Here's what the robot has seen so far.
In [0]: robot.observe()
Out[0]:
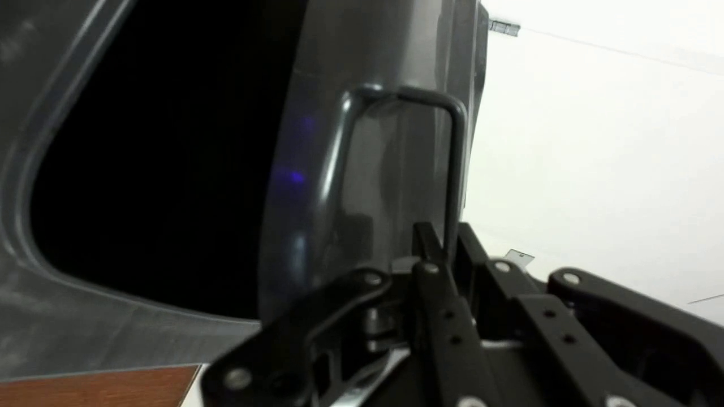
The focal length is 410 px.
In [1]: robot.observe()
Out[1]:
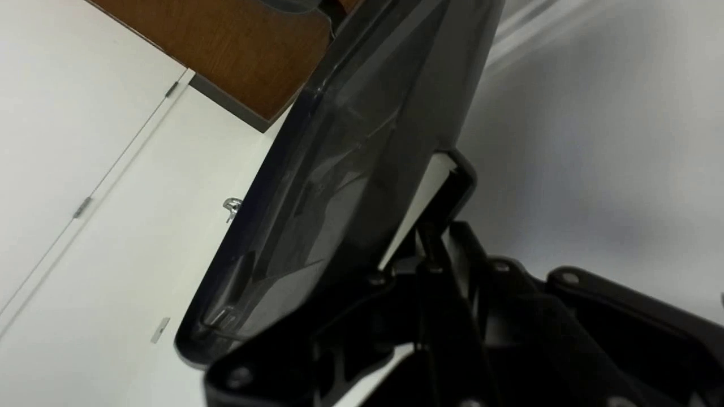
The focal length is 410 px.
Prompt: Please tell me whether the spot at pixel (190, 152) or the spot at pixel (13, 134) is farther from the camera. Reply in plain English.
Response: Of the pair the spot at pixel (190, 152) and the spot at pixel (13, 134), the one farther out is the spot at pixel (190, 152).

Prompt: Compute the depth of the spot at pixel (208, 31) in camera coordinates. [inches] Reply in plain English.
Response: The spot at pixel (208, 31) has a depth from the camera of 100.9 inches.

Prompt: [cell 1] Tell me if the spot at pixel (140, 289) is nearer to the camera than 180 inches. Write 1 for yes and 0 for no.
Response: 1

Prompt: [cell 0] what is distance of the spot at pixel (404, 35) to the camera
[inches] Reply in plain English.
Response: The spot at pixel (404, 35) appears at a camera distance of 6.2 inches.

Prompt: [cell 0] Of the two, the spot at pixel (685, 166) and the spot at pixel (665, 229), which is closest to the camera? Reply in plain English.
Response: When the spot at pixel (685, 166) and the spot at pixel (665, 229) are compared by distance to the camera, the closer is the spot at pixel (685, 166).

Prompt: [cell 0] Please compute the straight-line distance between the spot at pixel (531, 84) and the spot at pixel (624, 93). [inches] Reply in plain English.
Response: The distance from the spot at pixel (531, 84) to the spot at pixel (624, 93) is 7.7 inches.

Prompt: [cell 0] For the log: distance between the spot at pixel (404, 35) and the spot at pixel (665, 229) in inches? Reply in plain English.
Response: The direct distance between the spot at pixel (404, 35) and the spot at pixel (665, 229) works out to 57.7 inches.

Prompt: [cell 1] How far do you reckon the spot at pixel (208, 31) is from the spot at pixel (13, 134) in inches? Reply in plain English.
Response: Measured point to point, the spot at pixel (208, 31) and the spot at pixel (13, 134) are 46.8 inches apart.

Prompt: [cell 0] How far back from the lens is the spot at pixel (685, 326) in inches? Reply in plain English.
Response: From where the picture was taken, the spot at pixel (685, 326) is about 3.9 inches away.

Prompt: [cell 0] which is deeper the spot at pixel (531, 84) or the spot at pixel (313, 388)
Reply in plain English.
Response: Comparing how far the spot at pixel (531, 84) and the spot at pixel (313, 388) are from the camera, the farther is the spot at pixel (531, 84).

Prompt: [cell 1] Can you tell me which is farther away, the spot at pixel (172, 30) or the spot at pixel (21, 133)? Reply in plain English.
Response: Checking the spot at pixel (172, 30) against the spot at pixel (21, 133), the farther from the camera turns out to be the spot at pixel (172, 30).

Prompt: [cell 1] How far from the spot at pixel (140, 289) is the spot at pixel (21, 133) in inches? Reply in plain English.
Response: Measured point to point, the spot at pixel (21, 133) and the spot at pixel (140, 289) are 40.7 inches apart.

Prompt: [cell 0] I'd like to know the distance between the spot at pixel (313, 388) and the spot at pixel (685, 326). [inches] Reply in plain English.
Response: The distance of the spot at pixel (313, 388) from the spot at pixel (685, 326) is about 3.5 inches.

